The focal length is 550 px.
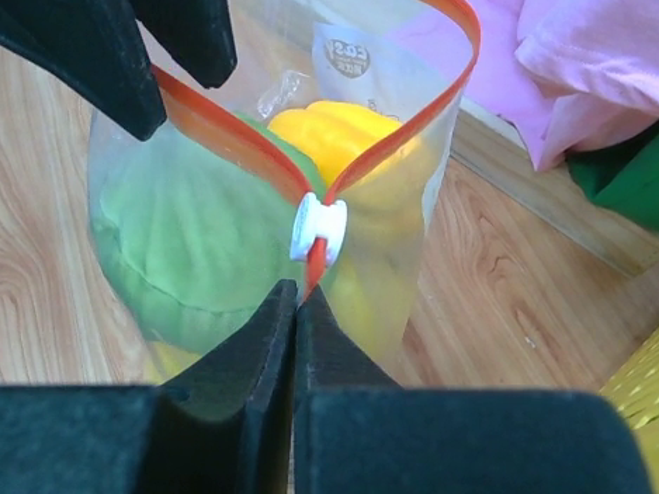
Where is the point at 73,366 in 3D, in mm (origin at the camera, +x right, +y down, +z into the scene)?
(-162, 76, 345)

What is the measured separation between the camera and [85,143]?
0.433 m

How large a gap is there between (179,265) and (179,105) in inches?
2.24

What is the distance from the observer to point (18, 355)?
0.343 meters

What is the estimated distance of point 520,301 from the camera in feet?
1.398

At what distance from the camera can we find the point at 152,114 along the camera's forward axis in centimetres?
13.2

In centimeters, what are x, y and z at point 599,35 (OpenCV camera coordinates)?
(13.4, -10.5, 26.7)

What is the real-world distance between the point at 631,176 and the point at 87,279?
0.378 metres

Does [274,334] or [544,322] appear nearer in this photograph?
[274,334]

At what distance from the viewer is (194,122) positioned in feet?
0.477

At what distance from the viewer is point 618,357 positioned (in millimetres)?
416

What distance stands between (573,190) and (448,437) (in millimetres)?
445

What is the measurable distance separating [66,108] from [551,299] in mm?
424

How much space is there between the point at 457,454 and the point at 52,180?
0.441 meters

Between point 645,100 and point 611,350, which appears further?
point 611,350

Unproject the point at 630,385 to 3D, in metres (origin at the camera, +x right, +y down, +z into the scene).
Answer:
(0.161, 0.074, 0.297)

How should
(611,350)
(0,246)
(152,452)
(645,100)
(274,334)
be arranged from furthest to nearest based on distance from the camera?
(611,350), (0,246), (645,100), (274,334), (152,452)

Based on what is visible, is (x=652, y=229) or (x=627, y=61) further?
(x=652, y=229)

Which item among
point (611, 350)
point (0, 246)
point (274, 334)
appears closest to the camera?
point (274, 334)

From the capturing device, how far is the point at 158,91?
0.428ft

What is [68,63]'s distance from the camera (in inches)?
5.00

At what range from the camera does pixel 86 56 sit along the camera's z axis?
123 mm

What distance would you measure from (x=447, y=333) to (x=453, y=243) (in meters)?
0.079
